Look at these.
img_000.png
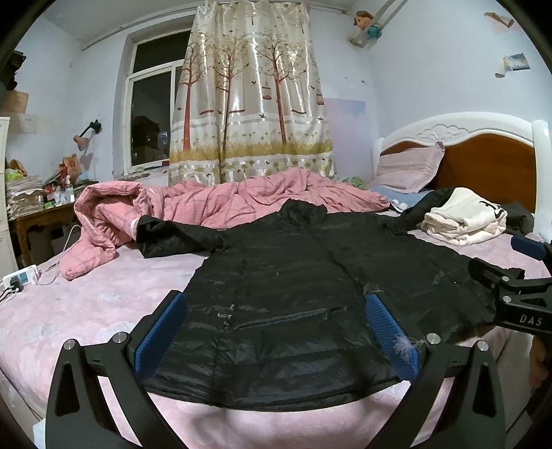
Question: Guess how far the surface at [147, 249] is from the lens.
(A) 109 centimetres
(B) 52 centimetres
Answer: B

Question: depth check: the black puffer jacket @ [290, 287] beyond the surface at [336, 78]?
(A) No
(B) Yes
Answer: A

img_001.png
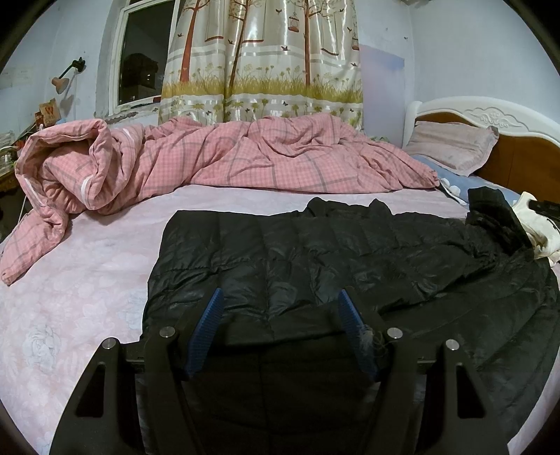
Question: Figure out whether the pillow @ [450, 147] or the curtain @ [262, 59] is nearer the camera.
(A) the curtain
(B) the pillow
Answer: B

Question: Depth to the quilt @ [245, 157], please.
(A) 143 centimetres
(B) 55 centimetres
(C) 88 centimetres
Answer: B

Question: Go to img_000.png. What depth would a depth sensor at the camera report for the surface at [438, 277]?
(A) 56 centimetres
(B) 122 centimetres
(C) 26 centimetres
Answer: C

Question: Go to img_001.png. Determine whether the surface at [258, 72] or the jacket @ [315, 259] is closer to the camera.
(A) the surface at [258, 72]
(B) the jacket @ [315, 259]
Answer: B

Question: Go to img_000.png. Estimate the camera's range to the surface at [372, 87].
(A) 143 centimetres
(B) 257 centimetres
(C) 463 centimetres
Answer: A

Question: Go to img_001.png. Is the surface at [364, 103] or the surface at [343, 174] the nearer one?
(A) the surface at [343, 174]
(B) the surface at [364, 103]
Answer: A

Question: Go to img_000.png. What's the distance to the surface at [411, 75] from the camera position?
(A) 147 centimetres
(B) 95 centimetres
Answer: B

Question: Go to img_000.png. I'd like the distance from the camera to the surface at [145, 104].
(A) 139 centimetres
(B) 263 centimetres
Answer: A

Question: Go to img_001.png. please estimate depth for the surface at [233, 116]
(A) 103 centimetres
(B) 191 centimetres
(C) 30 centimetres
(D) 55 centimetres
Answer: A

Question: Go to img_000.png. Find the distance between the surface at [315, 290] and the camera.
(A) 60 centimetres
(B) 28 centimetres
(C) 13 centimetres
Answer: B

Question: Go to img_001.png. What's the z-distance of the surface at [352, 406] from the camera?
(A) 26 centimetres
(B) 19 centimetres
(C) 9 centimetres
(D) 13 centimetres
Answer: C

